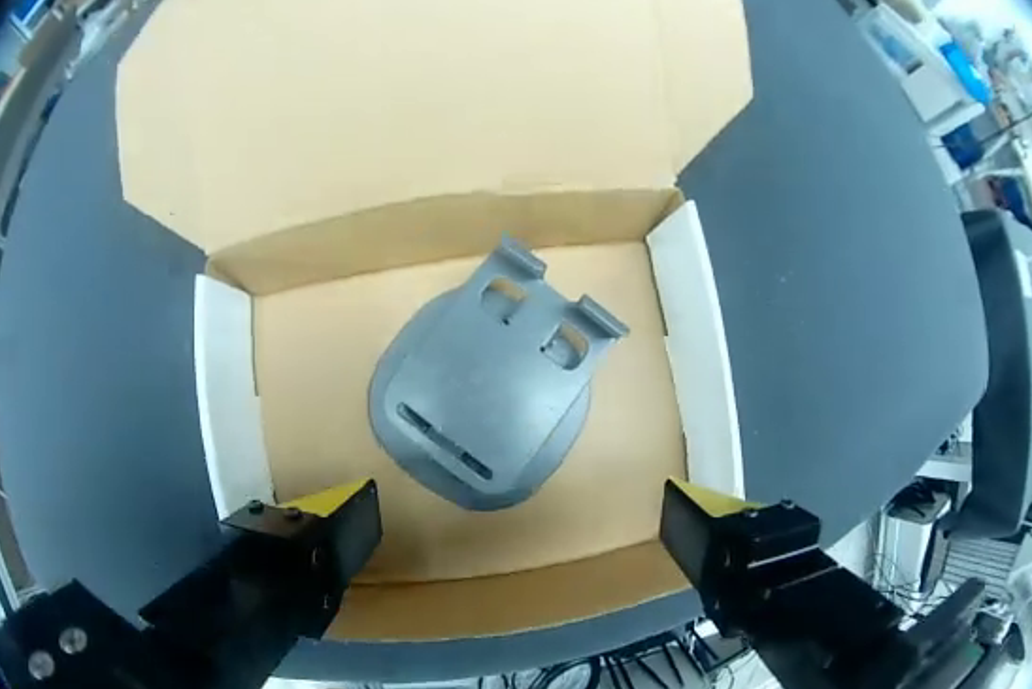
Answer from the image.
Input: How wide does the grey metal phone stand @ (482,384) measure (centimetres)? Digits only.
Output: 8.5
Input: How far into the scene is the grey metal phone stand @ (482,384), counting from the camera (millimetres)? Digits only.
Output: 149
